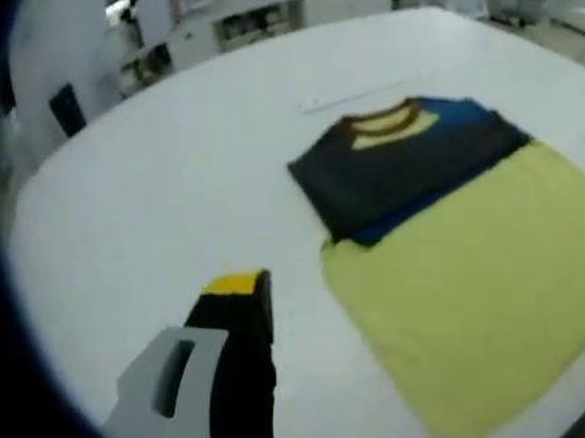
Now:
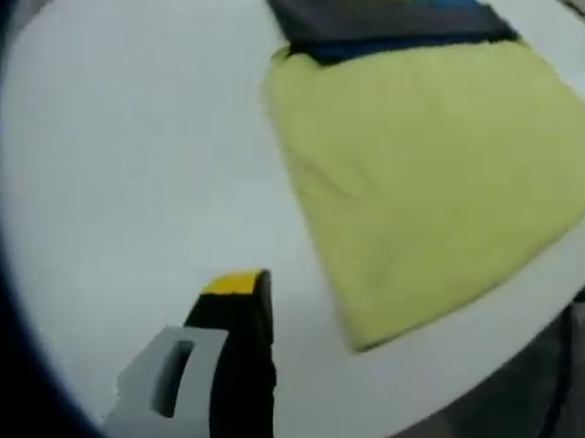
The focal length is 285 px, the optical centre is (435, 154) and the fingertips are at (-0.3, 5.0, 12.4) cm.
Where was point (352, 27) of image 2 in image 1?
[381, 198]
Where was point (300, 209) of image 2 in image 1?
[388, 378]
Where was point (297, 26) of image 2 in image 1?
[333, 213]
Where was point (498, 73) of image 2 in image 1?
[520, 190]
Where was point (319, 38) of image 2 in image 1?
[356, 222]
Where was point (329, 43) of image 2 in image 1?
[367, 224]
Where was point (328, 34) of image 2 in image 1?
[363, 215]
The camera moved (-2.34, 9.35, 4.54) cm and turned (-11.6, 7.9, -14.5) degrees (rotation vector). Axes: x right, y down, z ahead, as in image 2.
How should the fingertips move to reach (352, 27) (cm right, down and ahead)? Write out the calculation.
Same point in image 1: (381, 198)
Lens distortion: too large to triangulate
Depth by eye ≈ 27.2 cm
Right of the camera ≈ -8.8 cm
Down from the camera ≈ -13.4 cm
From the fingertips = (right, down, depth) − fingertips = (-8.8, -13.4, 27.2) − (-0.3, 5.0, 12.4) = (-8.5, -18.4, 14.8) cm
Between the fingers? no
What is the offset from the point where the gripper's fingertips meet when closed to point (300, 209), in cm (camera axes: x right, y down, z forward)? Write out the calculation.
Same point in image 1: (388, 378)
Lens distortion: too large to triangulate
Depth by eye ≈ 15.6 cm
Right of the camera ≈ -8.2 cm
Down from the camera ≈ 3.3 cm
From the fingertips = (right, down, depth) − fingertips = (-8.2, 3.3, 15.6) − (-0.3, 5.0, 12.4) = (-7.9, -1.7, 3.2) cm
Between the fingers? no
